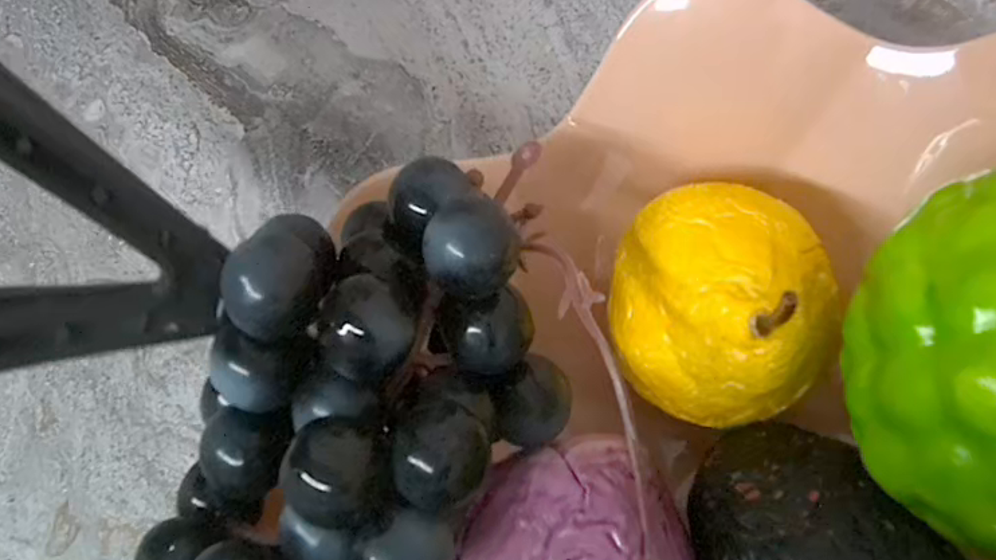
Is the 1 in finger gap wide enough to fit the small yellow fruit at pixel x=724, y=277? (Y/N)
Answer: N
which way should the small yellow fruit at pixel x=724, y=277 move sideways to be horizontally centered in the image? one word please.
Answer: left
